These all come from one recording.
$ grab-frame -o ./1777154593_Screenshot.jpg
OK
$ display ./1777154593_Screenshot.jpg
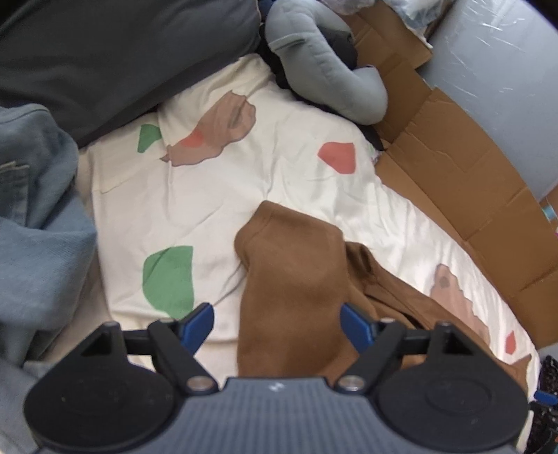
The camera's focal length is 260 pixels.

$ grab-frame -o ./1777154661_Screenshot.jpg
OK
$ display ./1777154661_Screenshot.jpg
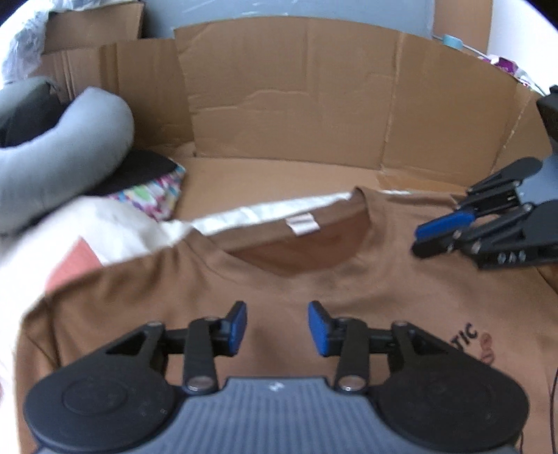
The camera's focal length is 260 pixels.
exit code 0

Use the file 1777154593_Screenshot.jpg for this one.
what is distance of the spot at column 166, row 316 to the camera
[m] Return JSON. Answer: {"result_m": 0.194}
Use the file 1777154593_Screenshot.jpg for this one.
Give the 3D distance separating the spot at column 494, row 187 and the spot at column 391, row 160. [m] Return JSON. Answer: {"result_m": 0.263}
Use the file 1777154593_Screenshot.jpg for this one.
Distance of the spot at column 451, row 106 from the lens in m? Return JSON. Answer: {"result_m": 0.389}
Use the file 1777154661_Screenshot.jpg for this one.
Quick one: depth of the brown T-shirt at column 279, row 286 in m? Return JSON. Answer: {"result_m": 0.201}
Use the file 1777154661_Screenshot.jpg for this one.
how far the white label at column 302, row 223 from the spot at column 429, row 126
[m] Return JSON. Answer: {"result_m": 0.243}
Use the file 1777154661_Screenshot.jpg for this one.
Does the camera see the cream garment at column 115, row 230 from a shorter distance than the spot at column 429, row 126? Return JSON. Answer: {"result": true}
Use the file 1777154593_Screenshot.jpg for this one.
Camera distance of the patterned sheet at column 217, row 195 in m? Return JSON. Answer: {"result_m": 0.277}
